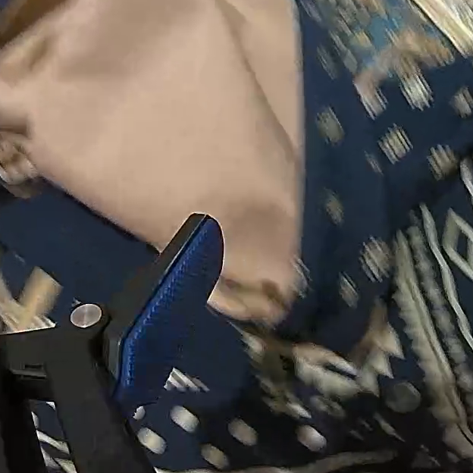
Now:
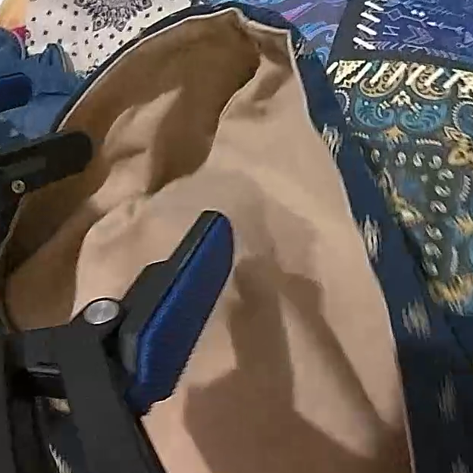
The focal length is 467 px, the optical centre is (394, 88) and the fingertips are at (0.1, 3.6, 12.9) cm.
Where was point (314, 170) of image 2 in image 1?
out of view
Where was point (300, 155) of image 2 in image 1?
out of view
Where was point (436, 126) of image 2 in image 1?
out of view
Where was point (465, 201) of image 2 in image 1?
[363, 23]
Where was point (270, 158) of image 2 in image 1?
out of view
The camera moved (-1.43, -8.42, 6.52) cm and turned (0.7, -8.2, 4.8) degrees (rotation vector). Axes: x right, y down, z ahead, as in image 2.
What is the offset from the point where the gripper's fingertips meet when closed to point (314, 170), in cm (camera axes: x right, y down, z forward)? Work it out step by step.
Same point in image 1: out of view, so can't triangulate
Depth by eye ≈ 18.1 cm
Right of the camera ≈ -3.2 cm
Down from the camera ≈ 3.3 cm
From the fingertips = (right, down, depth) - fingertips = (-3.2, 3.3, 18.1) - (0.1, 3.6, 12.9) = (-3.3, -0.3, 5.2) cm
Is that point where the fingertips would close? no
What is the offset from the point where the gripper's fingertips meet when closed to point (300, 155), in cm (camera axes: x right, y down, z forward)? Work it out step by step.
Same point in image 1: out of view, so can't triangulate
Depth by eye ≈ 18.6 cm
Right of the camera = (x - centre x) · depth / focal length = (300 - 394) · 18.6 / 467 = -3.7 cm
Down from the camera = (y - centre y) · depth / focal length = (155 - 88) · 18.6 / 467 = 2.7 cm
From the fingertips = (right, down, depth) - fingertips = (-3.7, 2.7, 18.6) - (0.1, 3.6, 12.9) = (-3.8, -0.9, 5.7) cm
Is that point where the fingertips would close? no
